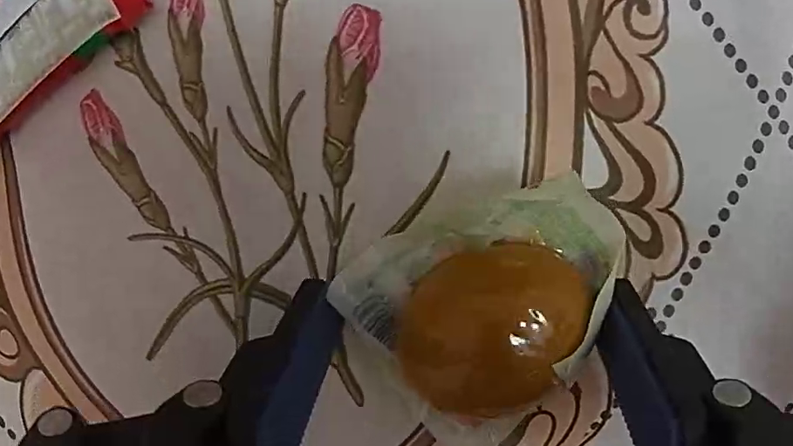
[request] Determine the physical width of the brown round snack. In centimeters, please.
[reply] 3.0 cm
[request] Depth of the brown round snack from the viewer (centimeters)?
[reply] 9.3 cm
